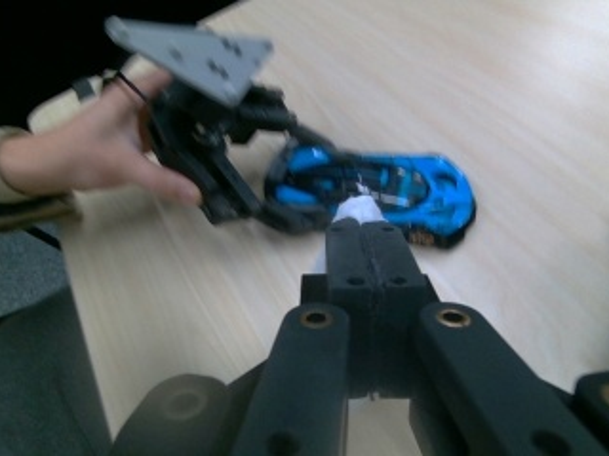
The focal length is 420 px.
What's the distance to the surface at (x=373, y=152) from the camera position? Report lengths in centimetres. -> Approx. 34.7 centimetres
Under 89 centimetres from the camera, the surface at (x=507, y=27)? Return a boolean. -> True
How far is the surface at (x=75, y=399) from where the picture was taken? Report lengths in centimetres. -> Approx. 32.2 centimetres
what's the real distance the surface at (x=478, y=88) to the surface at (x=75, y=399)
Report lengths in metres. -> Approx. 0.420 metres
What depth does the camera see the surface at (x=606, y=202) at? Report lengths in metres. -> Approx. 0.274 metres
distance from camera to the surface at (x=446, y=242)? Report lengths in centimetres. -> Approx. 27.4 centimetres
